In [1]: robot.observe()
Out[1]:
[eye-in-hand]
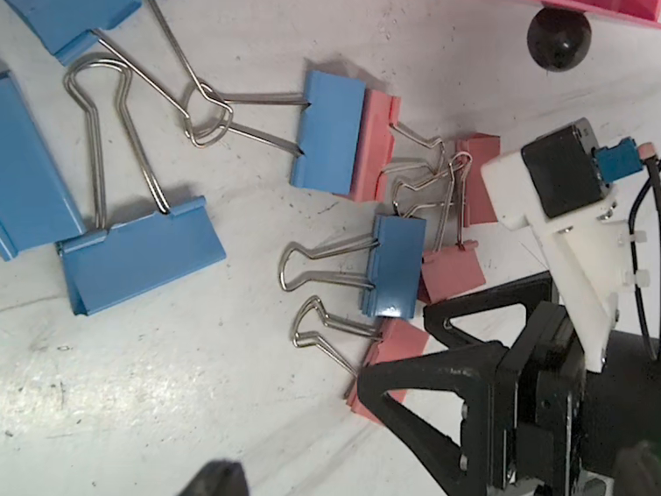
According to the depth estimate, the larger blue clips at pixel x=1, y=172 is 19.2 centimeters from the camera.
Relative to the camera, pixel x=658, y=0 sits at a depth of 28.8 centimeters.
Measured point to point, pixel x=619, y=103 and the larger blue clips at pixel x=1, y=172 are 47.4 centimeters apart.
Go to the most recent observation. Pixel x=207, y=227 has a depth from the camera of 24.1 centimeters.
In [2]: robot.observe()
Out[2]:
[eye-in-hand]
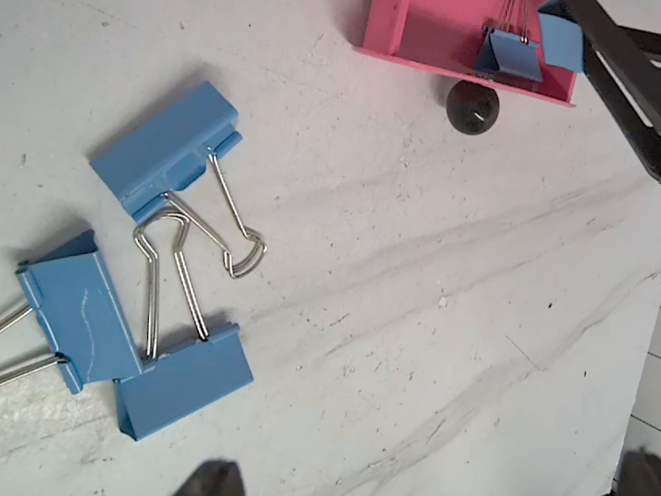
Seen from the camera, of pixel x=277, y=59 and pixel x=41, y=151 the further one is pixel x=277, y=59.
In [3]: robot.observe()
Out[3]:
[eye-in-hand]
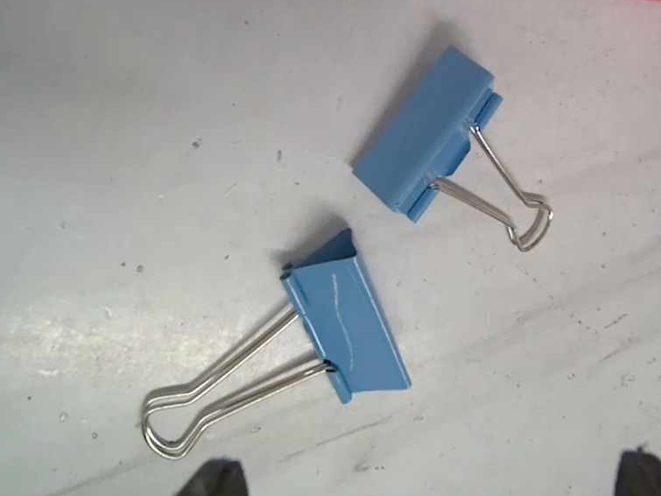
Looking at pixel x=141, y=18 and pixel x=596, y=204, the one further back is pixel x=596, y=204.
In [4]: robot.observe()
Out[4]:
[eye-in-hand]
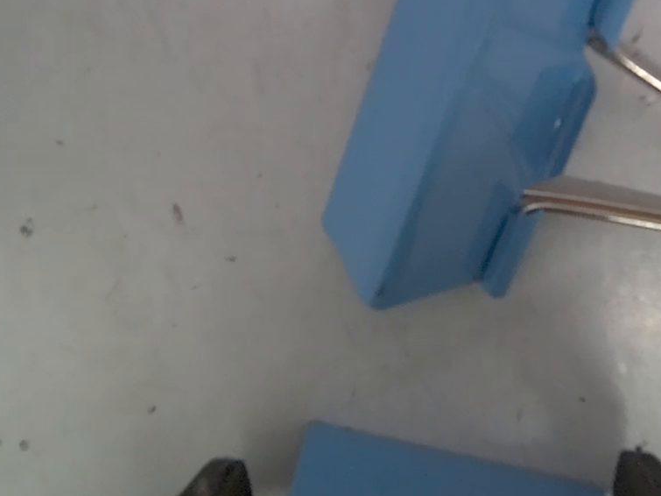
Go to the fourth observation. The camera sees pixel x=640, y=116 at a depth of 7.6 centimeters.
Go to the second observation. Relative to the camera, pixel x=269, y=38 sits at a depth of 25.6 centimeters.
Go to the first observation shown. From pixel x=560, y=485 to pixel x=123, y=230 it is 18.5 centimeters.
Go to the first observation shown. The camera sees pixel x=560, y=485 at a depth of 23.2 centimeters.
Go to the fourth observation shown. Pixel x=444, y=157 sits 6.9 centimeters from the camera.
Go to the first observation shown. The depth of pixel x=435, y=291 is 32.7 centimeters.
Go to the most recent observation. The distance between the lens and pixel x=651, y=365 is 8.9 centimeters.
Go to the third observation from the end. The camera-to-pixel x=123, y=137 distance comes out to 23.1 centimeters.
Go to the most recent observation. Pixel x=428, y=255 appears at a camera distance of 7.7 centimeters.
